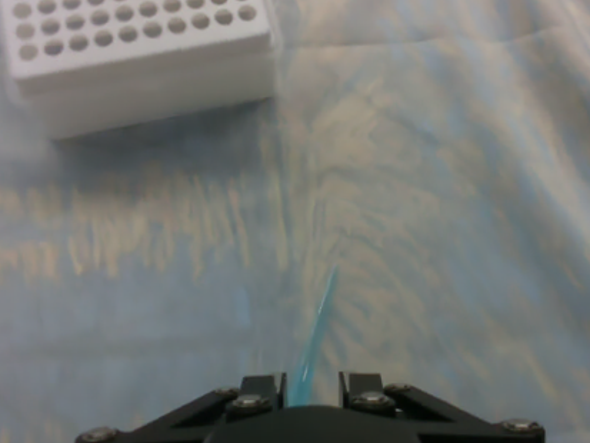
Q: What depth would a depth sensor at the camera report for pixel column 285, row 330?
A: About 0.306 meters from the camera.
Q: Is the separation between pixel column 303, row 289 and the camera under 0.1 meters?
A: No.
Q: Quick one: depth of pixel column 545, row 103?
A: Depth: 0.341 meters.
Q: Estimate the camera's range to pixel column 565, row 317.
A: The depth is 0.311 meters.
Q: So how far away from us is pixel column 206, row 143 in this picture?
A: I'd estimate 0.331 meters.
